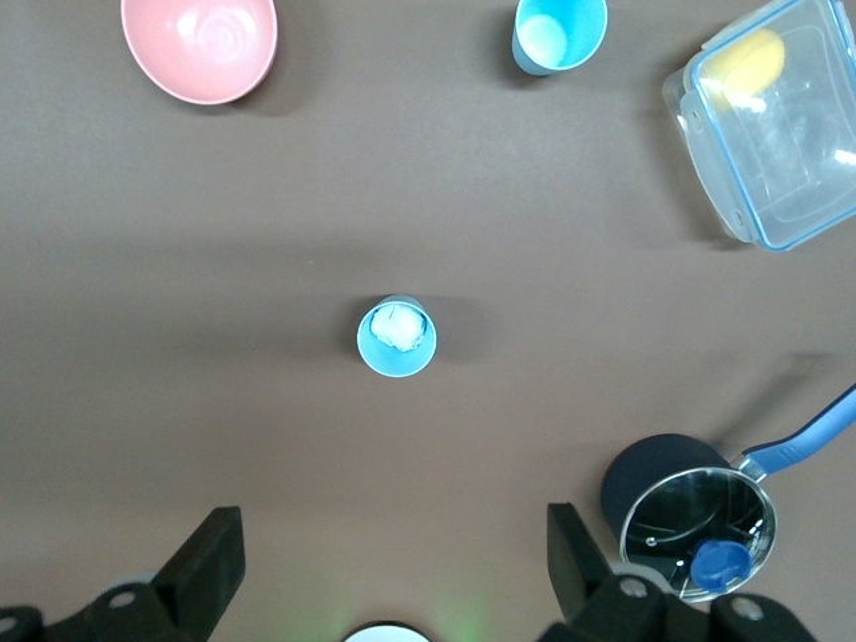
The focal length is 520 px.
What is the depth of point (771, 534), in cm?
57.8
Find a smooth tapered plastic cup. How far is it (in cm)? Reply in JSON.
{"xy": [559, 34], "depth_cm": 50.2}
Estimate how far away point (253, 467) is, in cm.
62.8
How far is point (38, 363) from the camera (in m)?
0.592
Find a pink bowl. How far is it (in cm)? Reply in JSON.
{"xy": [206, 50], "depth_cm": 49.6}
